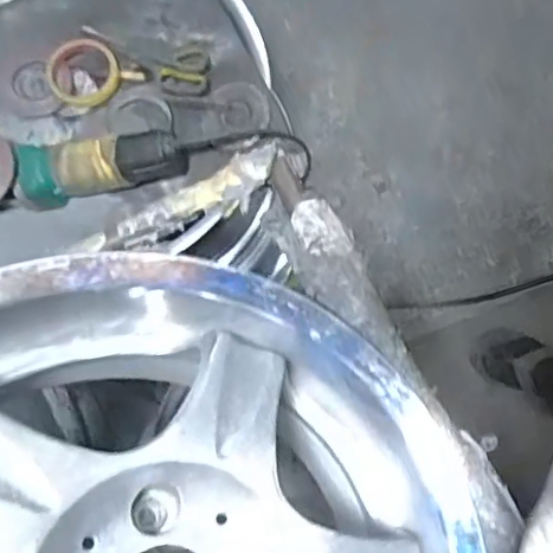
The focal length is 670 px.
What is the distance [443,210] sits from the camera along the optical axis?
4.042ft

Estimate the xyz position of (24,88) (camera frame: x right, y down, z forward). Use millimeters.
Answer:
(-315, -236, 940)

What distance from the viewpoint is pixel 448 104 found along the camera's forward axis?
50.79 inches

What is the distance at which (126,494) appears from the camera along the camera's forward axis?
37.1 cm

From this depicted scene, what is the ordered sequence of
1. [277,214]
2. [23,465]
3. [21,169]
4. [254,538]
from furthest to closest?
[21,169], [277,214], [254,538], [23,465]

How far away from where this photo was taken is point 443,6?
1431 mm

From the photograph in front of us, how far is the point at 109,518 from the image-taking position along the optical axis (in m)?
0.37

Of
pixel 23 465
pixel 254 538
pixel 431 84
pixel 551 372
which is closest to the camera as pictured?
pixel 23 465

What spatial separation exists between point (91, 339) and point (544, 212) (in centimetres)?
96.5

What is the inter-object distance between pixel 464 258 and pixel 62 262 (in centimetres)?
91.1

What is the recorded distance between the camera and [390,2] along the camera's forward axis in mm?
1470

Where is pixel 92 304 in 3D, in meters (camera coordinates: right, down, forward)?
(-0.111, 0.019, 0.433)

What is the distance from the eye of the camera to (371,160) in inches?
49.92

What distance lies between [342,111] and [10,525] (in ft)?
3.54

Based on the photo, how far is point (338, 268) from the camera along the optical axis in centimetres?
48.2

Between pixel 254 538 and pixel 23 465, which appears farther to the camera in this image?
pixel 254 538

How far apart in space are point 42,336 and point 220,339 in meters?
0.11

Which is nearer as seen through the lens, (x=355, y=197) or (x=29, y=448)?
(x=29, y=448)

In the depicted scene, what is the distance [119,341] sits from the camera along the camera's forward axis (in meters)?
0.47

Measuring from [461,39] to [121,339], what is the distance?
1.13m

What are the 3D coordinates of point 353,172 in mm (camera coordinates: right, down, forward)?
(147, -194, 1267)

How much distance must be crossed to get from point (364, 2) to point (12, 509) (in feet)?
4.42
